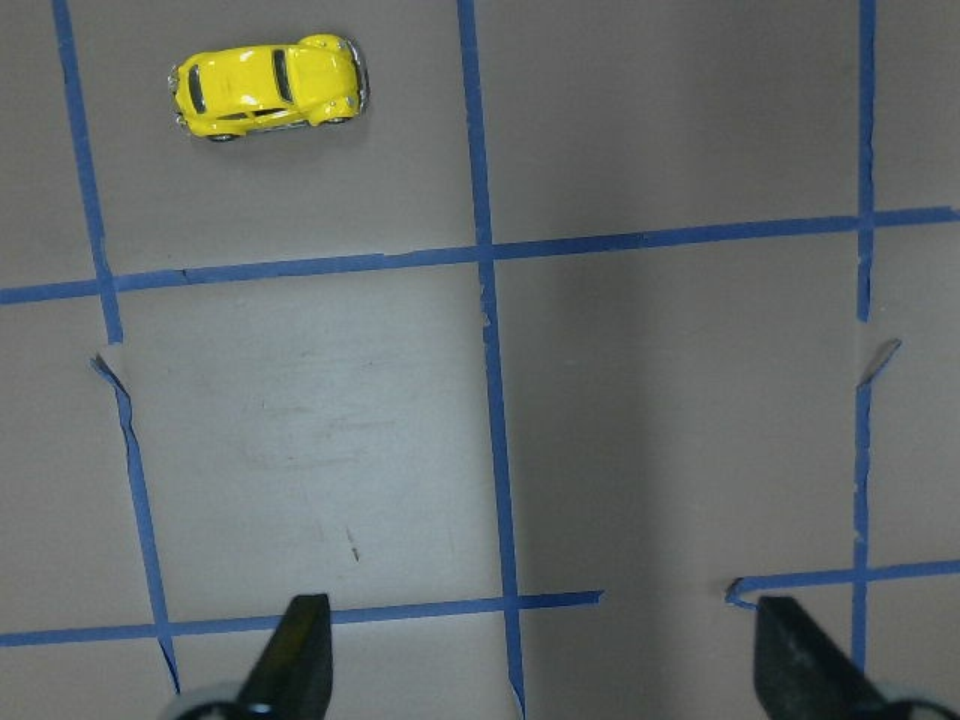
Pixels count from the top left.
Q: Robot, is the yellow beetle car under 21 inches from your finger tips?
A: yes
